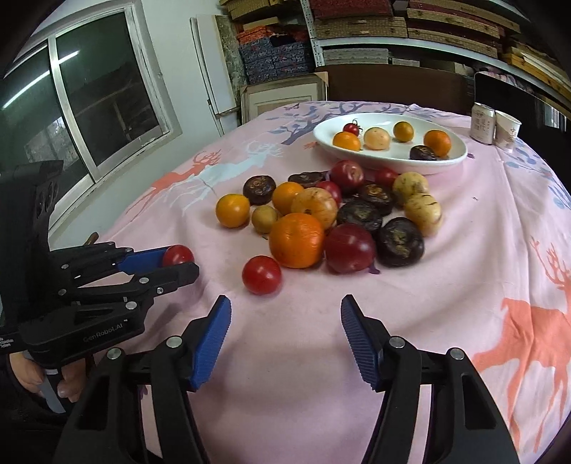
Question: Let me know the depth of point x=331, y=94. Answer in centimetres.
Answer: Approximately 107.6 cm.

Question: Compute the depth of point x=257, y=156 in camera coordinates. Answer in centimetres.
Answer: It's roughly 36.8 cm from the lens.

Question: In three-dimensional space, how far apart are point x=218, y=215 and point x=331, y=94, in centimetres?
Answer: The distance is about 125.6 cm.

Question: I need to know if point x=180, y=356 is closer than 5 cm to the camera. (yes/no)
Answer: No

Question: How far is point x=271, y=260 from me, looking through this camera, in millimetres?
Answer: 166 mm or so.

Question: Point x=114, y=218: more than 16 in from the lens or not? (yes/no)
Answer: Yes

